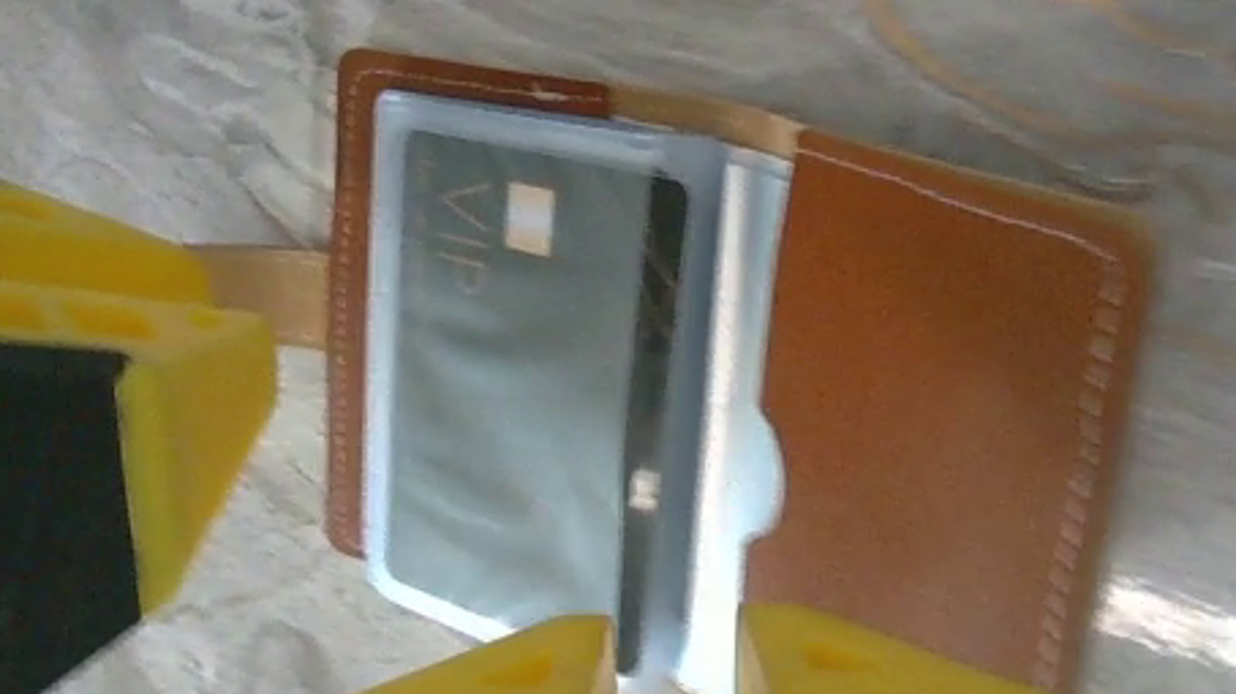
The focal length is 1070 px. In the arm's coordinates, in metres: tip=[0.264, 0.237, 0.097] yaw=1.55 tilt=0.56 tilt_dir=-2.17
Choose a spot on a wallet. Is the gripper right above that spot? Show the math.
Wallet: at (929, 322)
Spot straight below the gripper: (886, 444)
Gap right in the image ~ 0.007 m
Gap up in the image ~ 0.018 m
Image right, in the arm's axes = (cos(yaw), sin(yaw)) = (cos(1.55), sin(1.55)) = (0.021, 1.000)
Image up, in the arm's axes = (-sin(yaw), cos(yaw)) = (-1.000, 0.021)
Move = gap right * image right + gap up * image up = 0.007 * (0.021, 1.000) + 0.018 * (-1.000, 0.021) = (-0.018, 0.007) m
New position = tip + move = (0.264, 0.237) + (-0.018, 0.007) = (0.246, 0.244) m
Distance to move = sqrt((-0.018)**2 + 0.007**2) = 0.019 m
Lined up (within 0.02 m)? 0.019 < 0.02, so yes
